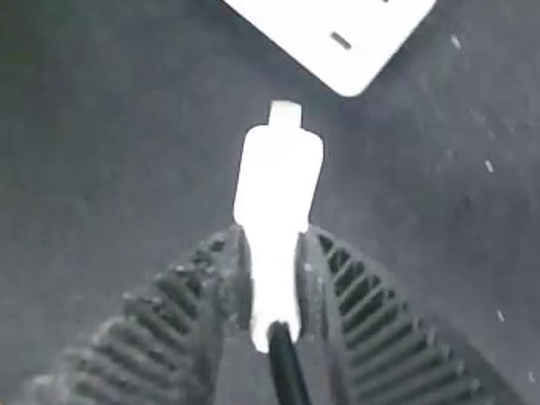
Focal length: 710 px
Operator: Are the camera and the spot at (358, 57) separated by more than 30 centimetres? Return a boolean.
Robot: False
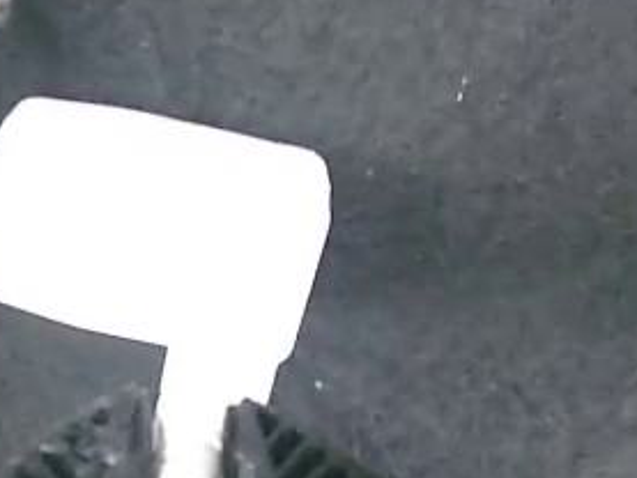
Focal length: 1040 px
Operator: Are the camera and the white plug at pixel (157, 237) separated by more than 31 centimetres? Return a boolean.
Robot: False
